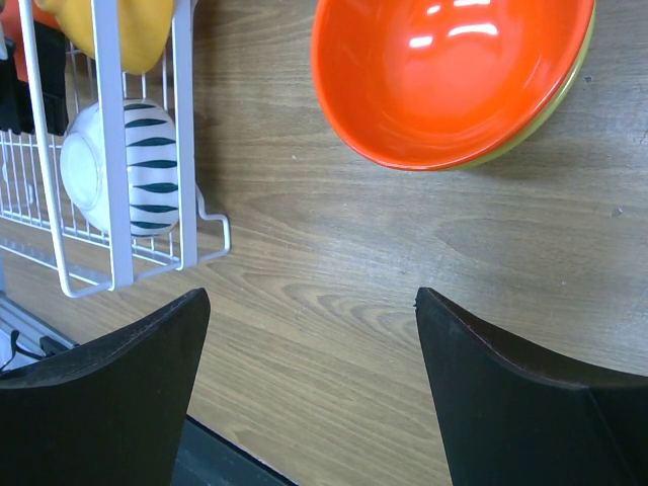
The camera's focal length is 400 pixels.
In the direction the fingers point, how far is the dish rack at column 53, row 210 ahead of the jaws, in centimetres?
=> 8.0 cm.
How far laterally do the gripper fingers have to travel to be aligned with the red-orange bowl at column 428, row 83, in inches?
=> 2.1 in to the right.
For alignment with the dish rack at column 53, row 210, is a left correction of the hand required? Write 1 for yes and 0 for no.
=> 1
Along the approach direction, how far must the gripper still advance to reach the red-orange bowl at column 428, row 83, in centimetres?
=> 9.5 cm.
